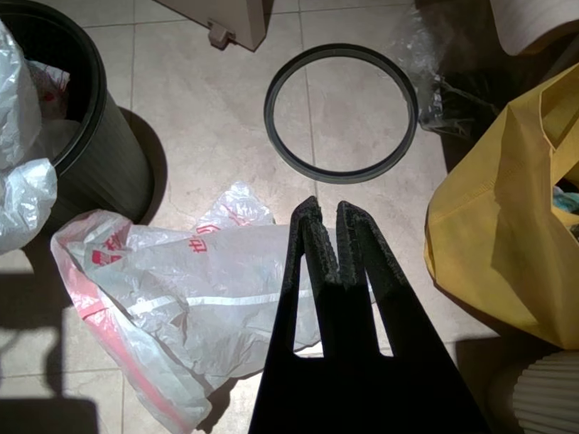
As the crow flies, the black bin at <99, 153> to the spot at <229, 128> is 28.5 centimetres.
A string stretched from the new bag at <184, 280> to the spot at <517, 361> would measure 50.4 centimetres.
The camera sees the new bag at <184, 280> at a depth of 51.4 centimetres.
The nearer to the camera, of the spot at <574, 263> and the spot at <453, 100>, is the spot at <574, 263>.
